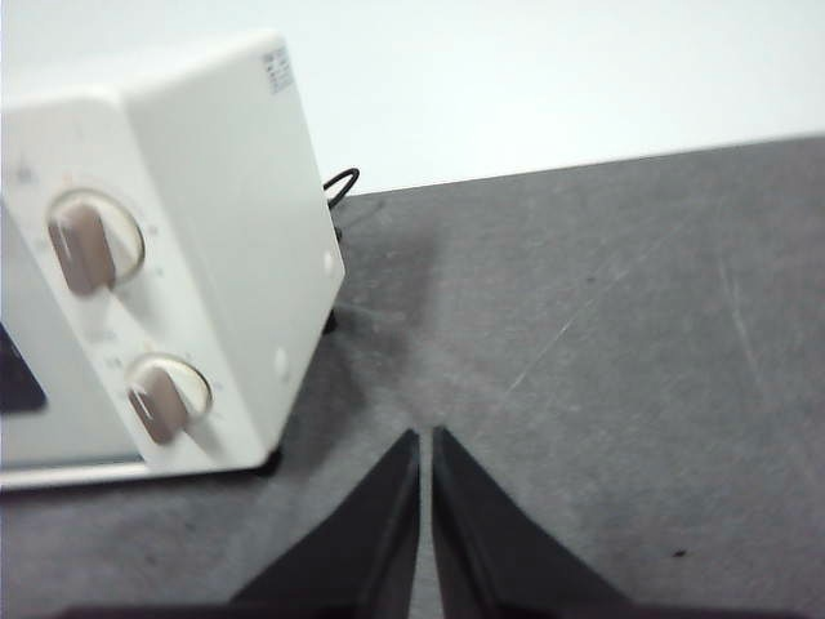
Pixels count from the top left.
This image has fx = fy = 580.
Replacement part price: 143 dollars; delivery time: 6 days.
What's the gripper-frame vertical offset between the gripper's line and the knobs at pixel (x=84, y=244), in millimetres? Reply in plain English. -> Roughly 16 mm up.
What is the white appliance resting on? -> The white appliance is on a dark grey surface.
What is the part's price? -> 143 dollars
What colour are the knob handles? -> The knob handles are brown.
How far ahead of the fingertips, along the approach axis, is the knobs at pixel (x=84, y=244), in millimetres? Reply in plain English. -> Looks like 105 mm.
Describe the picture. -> A white appliance with two knobs sits at the left of a scratched dark grey surface, with dark gripper fingers at the bottom edge.
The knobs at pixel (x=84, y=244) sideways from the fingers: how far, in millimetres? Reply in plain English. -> It comes to 125 mm left.
